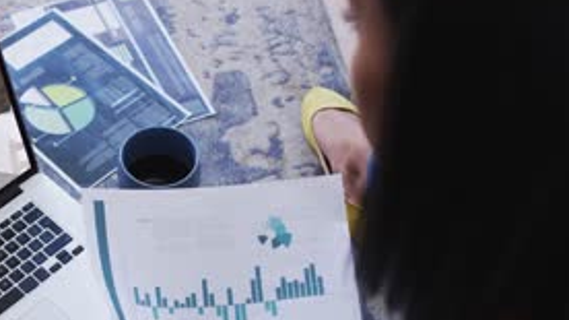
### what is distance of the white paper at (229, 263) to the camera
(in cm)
152.9 centimetres.

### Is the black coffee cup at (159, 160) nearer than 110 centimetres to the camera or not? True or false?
False.

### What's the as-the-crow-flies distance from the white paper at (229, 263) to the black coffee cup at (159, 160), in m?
0.160 metres.

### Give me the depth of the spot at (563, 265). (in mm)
1063 millimetres.

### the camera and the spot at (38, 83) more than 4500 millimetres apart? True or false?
False.

